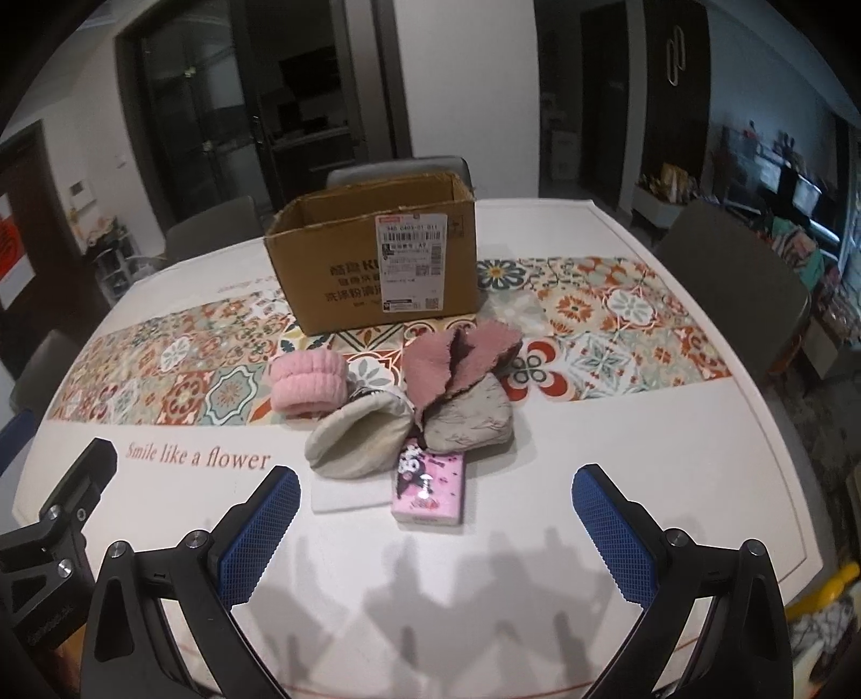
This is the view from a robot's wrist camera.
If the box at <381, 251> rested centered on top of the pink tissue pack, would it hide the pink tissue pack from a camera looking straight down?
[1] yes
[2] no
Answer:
[1]
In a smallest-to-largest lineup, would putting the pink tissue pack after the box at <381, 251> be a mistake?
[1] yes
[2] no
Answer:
[1]
